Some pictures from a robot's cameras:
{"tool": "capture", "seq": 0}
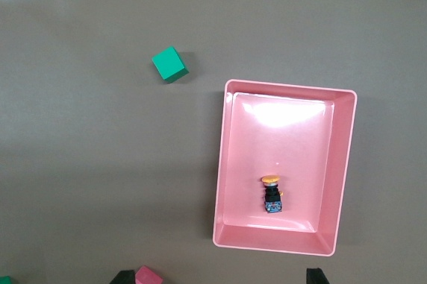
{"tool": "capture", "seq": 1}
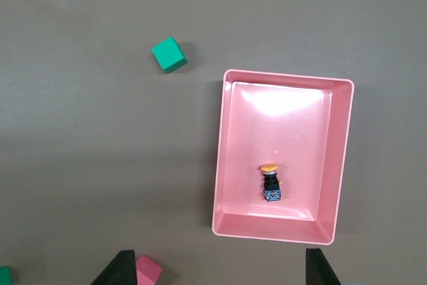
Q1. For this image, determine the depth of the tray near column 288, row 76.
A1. Around 21.2 inches.

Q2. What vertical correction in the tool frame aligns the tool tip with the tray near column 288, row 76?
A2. 5.9 inches up.

